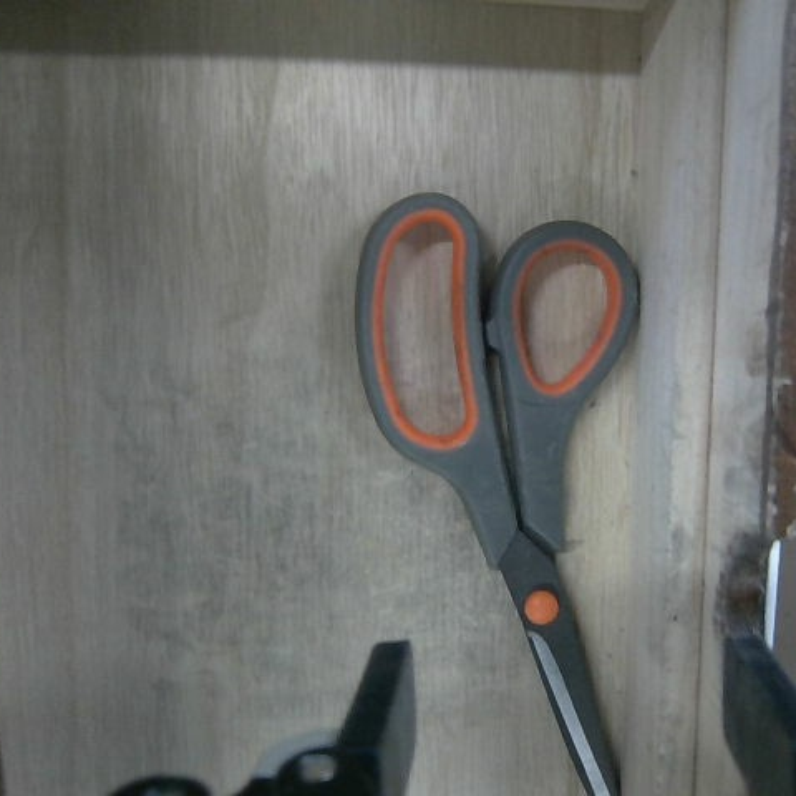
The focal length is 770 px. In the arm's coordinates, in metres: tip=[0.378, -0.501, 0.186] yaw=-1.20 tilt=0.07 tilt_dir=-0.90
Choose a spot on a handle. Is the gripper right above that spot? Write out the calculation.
Handle: at (463, 455)
Going straight down, the gripper lands at: (537, 585)
Gap right in the picture ≈ -0.020 m
Gap up in the picture ≈ 0.040 m
Picture right, in the arm's axes = (cos(yaw), sin(yaw)) = (cos(-1.20), sin(-1.20)) = (0.362, -0.932)
Picture up, in the arm's axes = (-sin(yaw), cos(yaw)) = (0.932, 0.362)
Move = gap right * picture right + gap up * picture up = -0.020 * (0.362, -0.932) + 0.040 * (0.932, 0.362) = (0.030, 0.033) m
Goal = tip + move = (0.378, -0.501) + (0.030, 0.033) = (0.408, -0.468) m
Distance to move = sqrt(0.030^2 + 0.033^2) = 0.045 m
Lined up (within 0.02 m)? 0.045 >= 0.02, so no
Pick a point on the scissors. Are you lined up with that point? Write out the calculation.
Scissors: at (511, 488)
Going straight down, the gripper lands at: (537, 585)
Gap right in the picture ≈ -0.007 m
Gap up in the picture ≈ 0.029 m
Picture right, in the arm's axes = (cos(yaw), sin(yaw)) = (cos(-1.20), sin(-1.20)) = (0.362, -0.932)
Picture up, in the arm's axes = (-sin(yaw), cos(yaw)) = (0.932, 0.362)
Move = gap right * picture right + gap up * picture up = -0.007 * (0.362, -0.932) + 0.029 * (0.932, 0.362) = (0.024, 0.017) m
Goal = tip + move = (0.378, -0.501) + (0.024, 0.017) = (0.402, -0.484) m
Distance to move = sqrt(0.024^2 + 0.017^2) = 0.029 m
Lined up (within 0.02 m)? 0.029 >= 0.02, so no
